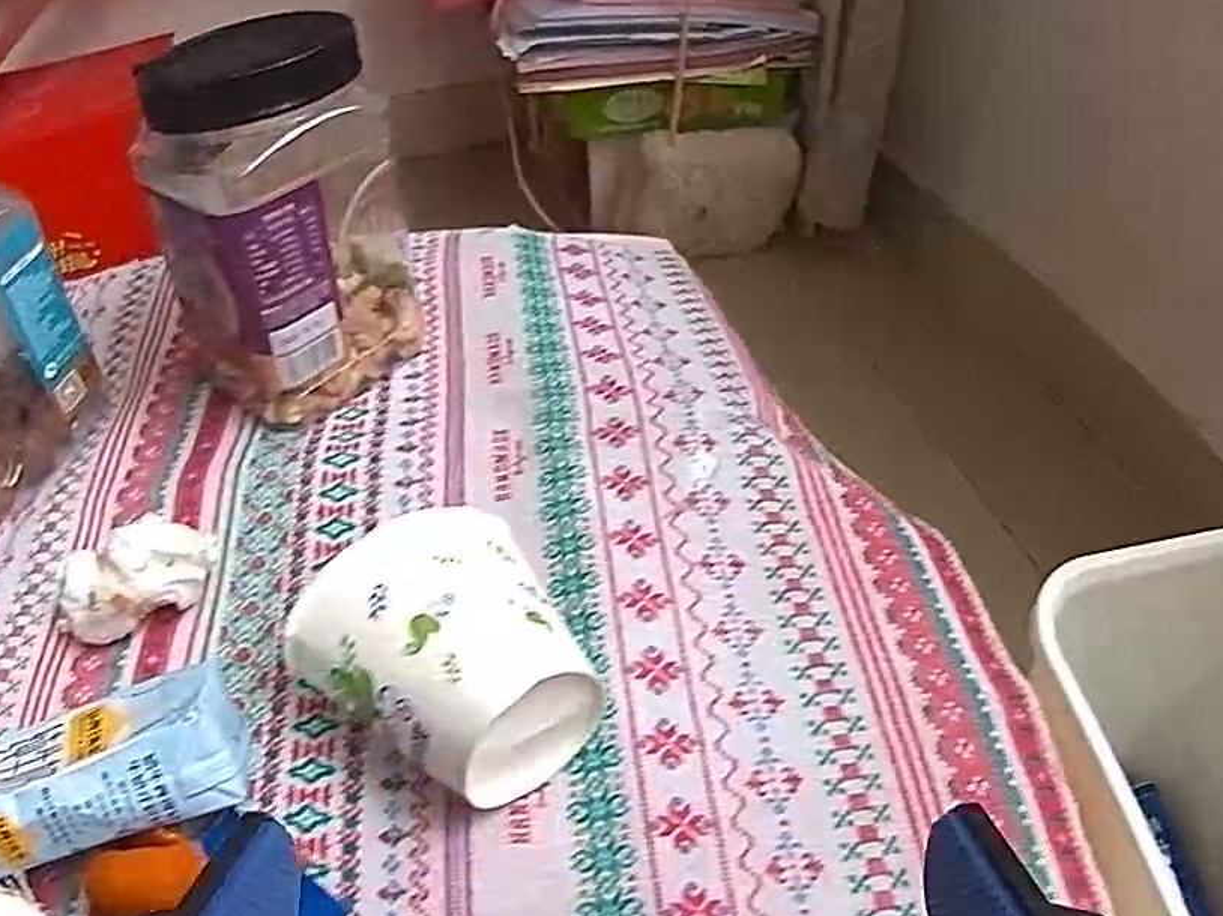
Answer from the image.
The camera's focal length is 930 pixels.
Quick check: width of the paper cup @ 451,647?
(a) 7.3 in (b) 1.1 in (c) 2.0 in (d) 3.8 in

d

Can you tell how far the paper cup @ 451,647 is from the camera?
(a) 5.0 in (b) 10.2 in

b

